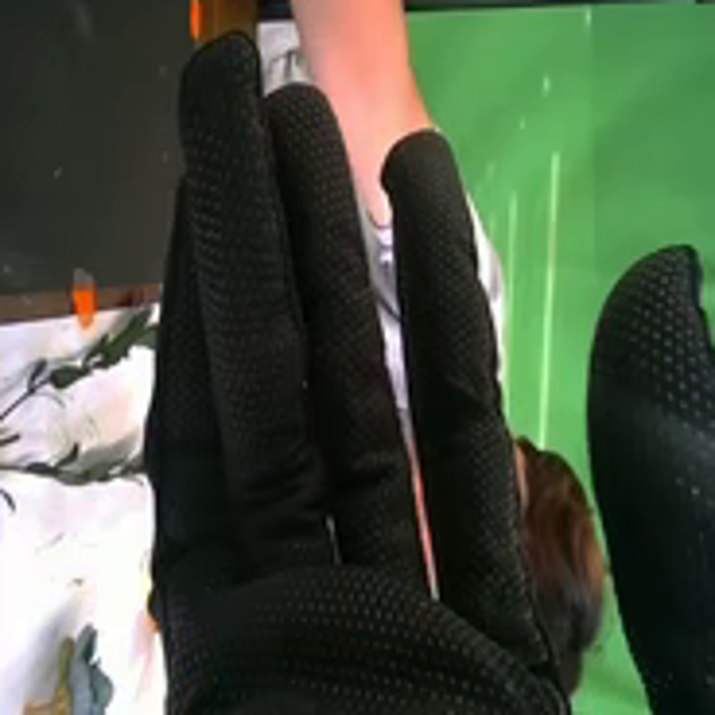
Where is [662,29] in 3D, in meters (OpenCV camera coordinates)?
(0.759, -0.460, 1.107)

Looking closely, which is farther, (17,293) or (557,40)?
(557,40)

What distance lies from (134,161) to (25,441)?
4.60 inches

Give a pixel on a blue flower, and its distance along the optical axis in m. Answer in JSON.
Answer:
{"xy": [83, 705], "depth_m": 0.198}

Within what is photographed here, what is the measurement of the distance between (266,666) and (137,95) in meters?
0.26

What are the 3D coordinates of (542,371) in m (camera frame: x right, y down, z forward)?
(0.520, 0.022, 1.244)

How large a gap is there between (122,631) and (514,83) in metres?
1.17

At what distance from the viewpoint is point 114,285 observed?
254 mm

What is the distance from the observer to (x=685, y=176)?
3.773 feet

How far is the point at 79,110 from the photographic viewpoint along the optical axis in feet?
0.74

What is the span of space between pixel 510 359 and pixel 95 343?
116.6 cm

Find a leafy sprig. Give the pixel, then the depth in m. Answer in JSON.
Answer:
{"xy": [91, 464], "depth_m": 0.236}

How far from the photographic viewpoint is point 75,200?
22.5 centimetres

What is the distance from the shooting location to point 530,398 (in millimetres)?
1254

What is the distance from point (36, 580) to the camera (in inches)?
7.97

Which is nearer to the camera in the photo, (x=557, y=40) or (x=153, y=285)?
(x=153, y=285)

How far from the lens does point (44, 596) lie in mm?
207

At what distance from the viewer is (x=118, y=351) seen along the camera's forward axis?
25.4cm

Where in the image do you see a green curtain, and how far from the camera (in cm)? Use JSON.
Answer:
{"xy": [534, 118], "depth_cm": 116.9}

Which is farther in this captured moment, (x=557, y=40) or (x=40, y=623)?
(x=557, y=40)
